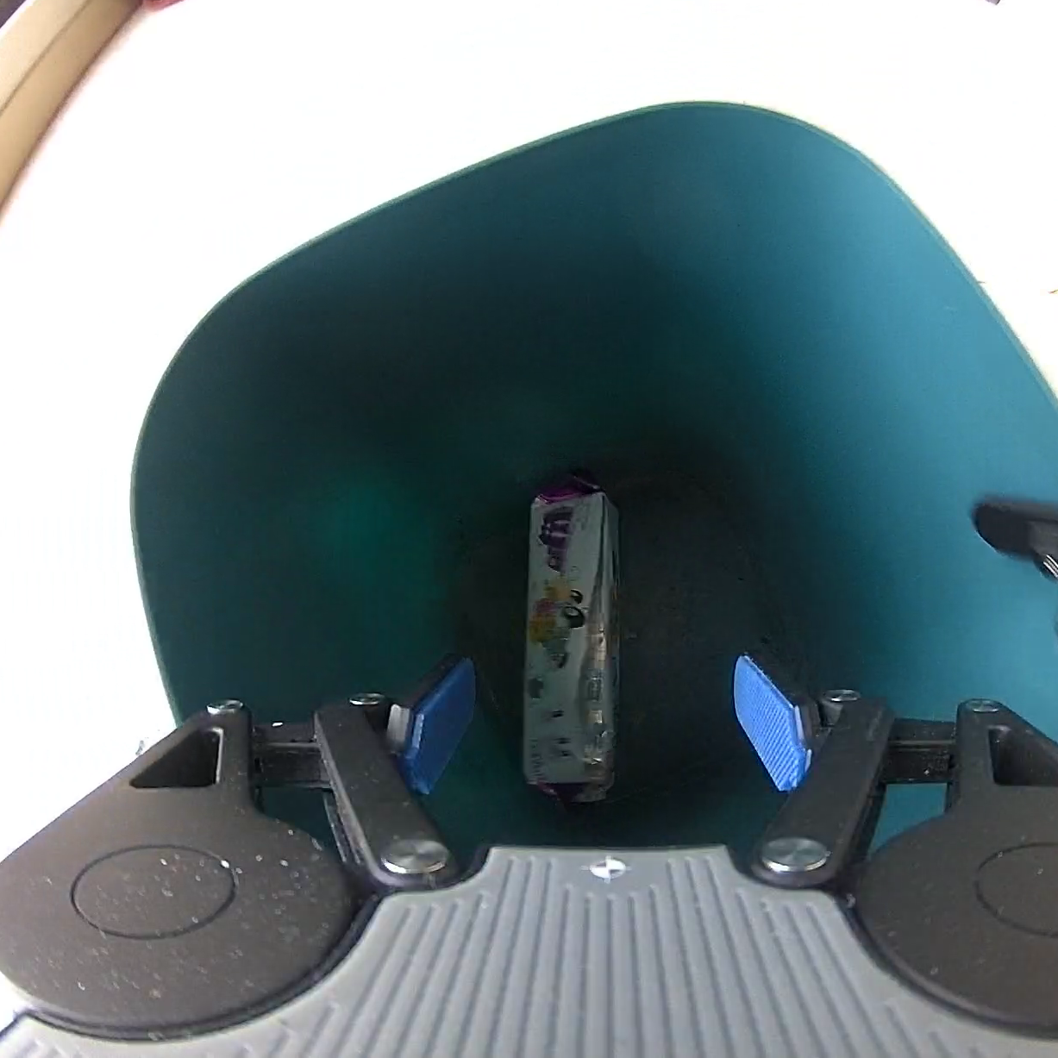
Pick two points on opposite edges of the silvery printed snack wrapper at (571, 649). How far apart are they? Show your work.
Real size ≈ 16.7 cm
Edge pixels: (567, 798), (576, 481)
Apparent size = sqrt((576 - 567)^2 + (798 - 481)^2) = 317 px
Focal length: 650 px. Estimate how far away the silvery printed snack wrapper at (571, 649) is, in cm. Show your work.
Depth = focal length * real size / apparent size = 650 * 16.7 / 317 = 34.2 cm
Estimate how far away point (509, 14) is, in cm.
53.4
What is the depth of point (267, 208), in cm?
46.9
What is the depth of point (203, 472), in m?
0.145
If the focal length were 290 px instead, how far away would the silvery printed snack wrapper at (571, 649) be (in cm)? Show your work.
Depth = focal length * real size / apparent size = 290 * 16.7 / 317 = 15.3 cm
